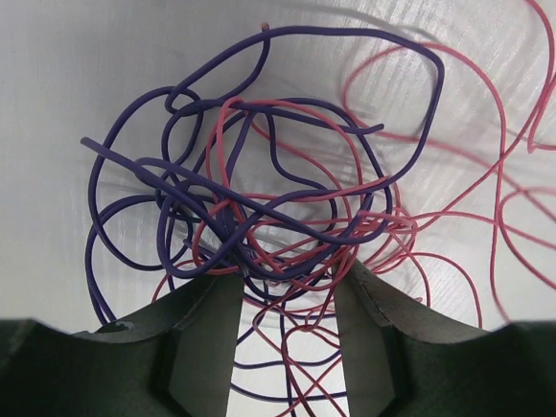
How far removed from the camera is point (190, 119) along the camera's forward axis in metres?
0.12

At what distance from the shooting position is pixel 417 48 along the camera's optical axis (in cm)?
11.3

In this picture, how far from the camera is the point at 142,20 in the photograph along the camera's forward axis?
0.11 meters

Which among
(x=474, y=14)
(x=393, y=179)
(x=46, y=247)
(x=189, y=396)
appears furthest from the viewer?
(x=46, y=247)

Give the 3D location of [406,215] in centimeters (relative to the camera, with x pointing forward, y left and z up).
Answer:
(15.0, -5.1, -0.3)

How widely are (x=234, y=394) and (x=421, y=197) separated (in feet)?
0.54

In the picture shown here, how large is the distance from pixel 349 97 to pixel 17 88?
10.1cm

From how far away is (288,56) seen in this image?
0.11 meters

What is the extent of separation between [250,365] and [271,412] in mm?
63

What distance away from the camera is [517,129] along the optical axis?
13.2cm

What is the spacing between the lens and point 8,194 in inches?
5.33

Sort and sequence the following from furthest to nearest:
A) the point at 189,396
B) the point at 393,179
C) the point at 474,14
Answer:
1. the point at 393,179
2. the point at 474,14
3. the point at 189,396

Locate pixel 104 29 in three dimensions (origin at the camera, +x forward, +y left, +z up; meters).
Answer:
(0.106, 0.049, 0.050)

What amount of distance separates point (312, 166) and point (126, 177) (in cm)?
6.7

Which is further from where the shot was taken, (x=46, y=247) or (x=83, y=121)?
(x=46, y=247)

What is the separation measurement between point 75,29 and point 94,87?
0.02 m

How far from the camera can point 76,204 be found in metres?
0.14

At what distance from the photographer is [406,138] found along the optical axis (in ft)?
0.43

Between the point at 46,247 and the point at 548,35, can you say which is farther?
the point at 46,247

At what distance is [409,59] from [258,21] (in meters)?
0.05

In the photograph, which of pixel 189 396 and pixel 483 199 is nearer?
pixel 189 396

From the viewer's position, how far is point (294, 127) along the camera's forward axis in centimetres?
12.7

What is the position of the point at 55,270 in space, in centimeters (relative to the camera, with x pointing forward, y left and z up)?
(15.9, 9.5, -2.6)
